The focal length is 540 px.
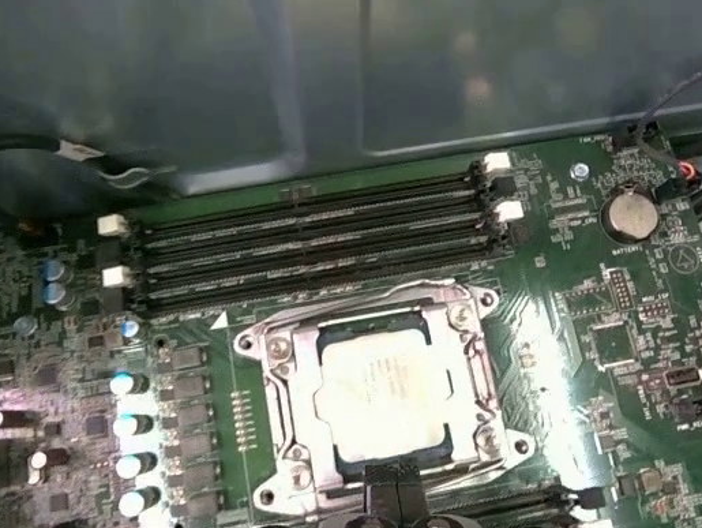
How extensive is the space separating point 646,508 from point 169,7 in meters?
0.222

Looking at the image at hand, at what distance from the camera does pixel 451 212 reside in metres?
0.215

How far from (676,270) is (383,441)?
0.137 metres

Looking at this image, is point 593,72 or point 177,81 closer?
point 177,81

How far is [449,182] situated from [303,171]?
59 mm

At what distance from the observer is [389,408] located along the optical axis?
0.192 metres

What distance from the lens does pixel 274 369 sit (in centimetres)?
20.0

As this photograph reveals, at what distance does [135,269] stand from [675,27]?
7.92 inches

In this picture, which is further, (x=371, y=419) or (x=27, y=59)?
(x=371, y=419)

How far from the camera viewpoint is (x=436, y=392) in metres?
0.195

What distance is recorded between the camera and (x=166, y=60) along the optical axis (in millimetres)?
148

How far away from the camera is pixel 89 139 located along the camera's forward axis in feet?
0.586

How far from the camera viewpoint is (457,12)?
0.480 ft

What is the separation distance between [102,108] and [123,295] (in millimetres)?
65

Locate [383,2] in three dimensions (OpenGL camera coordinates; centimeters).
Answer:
(0.8, 6.6, -13.8)

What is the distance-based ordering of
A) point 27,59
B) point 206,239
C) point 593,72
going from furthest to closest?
1. point 206,239
2. point 593,72
3. point 27,59

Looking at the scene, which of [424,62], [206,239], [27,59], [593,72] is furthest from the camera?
[206,239]

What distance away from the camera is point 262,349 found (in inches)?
7.92

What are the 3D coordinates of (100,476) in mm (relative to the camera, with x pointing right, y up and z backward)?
(-90, -76, -193)

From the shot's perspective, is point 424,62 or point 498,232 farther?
point 498,232

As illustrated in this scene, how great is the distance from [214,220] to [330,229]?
0.151 feet

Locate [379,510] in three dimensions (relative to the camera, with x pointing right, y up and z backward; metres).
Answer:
(0.007, -0.058, -0.125)

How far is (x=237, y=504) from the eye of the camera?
0.626ft
